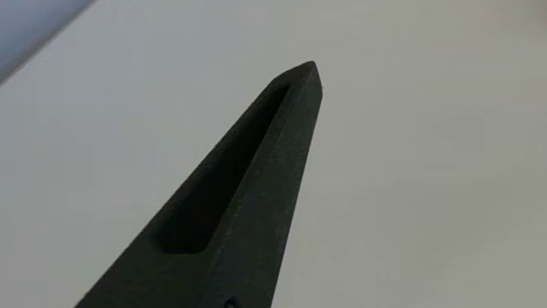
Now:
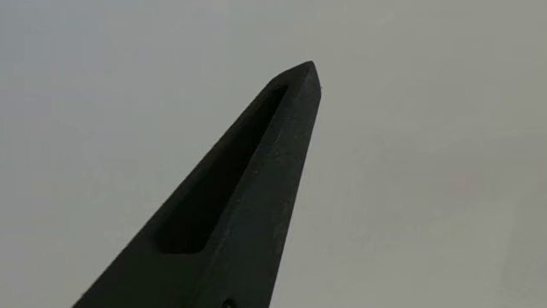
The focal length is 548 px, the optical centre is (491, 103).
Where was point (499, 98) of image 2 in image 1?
[461, 162]
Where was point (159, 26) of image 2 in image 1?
[132, 160]
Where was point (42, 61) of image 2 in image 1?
[25, 219]
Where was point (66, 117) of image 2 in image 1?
[55, 270]
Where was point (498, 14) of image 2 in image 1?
[449, 78]
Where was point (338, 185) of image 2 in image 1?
[321, 281]
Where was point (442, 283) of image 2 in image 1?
out of view
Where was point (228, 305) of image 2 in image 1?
on the gripper
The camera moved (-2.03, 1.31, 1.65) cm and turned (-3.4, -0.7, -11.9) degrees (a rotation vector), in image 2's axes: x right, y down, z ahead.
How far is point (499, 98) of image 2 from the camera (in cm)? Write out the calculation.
In image 1: (461, 162)
Lens distortion: small
Without the rotation = (461, 162) rotated by (3.4, 0.7, 11.9) degrees = (460, 123)
Shift in x = 460 - 499 = -39 px
Pixels from centre = 460 - 491 = -31 px
Depth = (focal length × move right - pixels from centre × move ahead) / shift = (548 × (-2.03) - (-31) × 1.65) / (-39) = (-1112.44 - (-51.15)) / (-39) = -1061.29 / (-39) = 27.2 cm
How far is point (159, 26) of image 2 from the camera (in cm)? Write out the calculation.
In image 1: (132, 160)
Lens distortion: small
Without the rotation = (132, 160) rotated by (3.4, 0.7, 11.9) degrees = (141, 53)
Shift in y = 53 - 26 = 27 px
Pixels from centre = 53 - 103 = -50 px
Depth = (focal length × move down - pixels from centre × move ahead) / shift = (548 × 1.31 - (-50) × 1.65) / 27 = (717.88 - (-82.5)) / 27 = 800.38 / 27 = 29.6 cm
